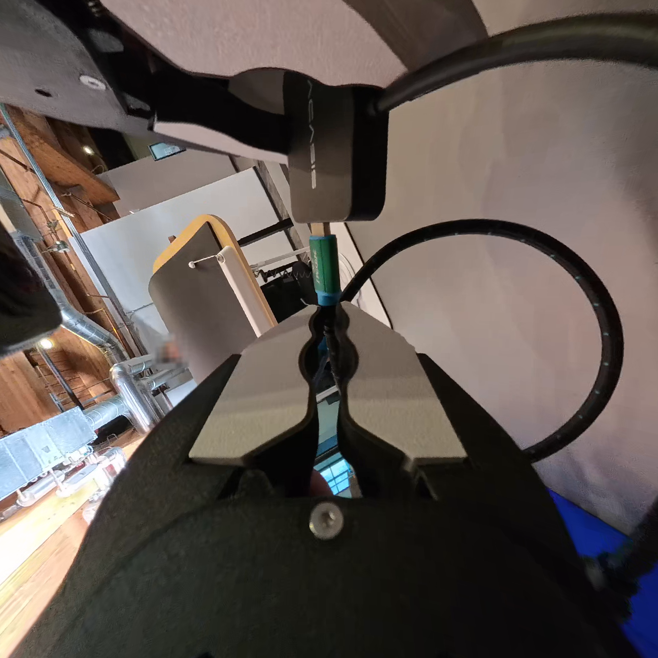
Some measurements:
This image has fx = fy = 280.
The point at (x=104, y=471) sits 248.3cm from the camera.
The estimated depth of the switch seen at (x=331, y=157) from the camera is 9.5cm.
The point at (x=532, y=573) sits 4.3cm from the camera.
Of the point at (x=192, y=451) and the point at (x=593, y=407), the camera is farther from the point at (x=593, y=407).
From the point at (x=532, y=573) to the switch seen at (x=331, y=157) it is 11.4cm.
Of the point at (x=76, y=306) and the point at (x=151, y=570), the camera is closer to the point at (x=151, y=570).
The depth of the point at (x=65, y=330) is 357.2cm.
